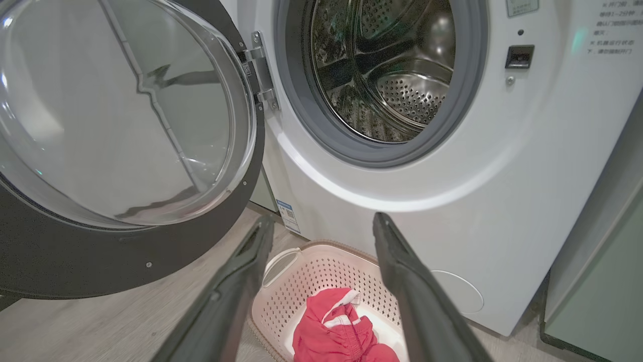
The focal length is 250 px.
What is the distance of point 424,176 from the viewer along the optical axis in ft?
1.260

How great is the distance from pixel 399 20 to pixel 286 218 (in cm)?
62.3

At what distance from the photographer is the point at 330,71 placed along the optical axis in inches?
24.19

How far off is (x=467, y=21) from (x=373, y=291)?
46.9 cm

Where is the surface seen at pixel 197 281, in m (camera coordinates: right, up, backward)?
(-0.351, -0.282, -0.700)

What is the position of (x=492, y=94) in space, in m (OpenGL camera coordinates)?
(0.193, 0.099, -0.269)

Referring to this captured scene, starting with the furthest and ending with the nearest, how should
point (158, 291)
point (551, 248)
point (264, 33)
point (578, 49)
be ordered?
point (158, 291)
point (264, 33)
point (551, 248)
point (578, 49)

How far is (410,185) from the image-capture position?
0.408 metres

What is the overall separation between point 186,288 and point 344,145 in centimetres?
59.8

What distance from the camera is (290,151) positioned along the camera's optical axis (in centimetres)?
55.0

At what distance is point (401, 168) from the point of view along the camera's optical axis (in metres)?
0.404

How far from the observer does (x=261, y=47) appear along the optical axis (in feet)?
1.458

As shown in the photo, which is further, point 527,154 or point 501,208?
point 501,208

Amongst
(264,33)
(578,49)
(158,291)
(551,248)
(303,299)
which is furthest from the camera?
(158,291)

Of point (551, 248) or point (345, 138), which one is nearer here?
point (551, 248)

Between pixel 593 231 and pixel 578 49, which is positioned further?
pixel 593 231

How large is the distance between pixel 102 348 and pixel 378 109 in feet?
3.117

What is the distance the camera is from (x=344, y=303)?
0.491 meters

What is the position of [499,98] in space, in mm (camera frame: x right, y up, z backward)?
(199, 93, -267)

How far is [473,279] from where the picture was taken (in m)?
0.404

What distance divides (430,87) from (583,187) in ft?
1.599

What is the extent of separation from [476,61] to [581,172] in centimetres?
15.6

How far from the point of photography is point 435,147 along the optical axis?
0.351 meters
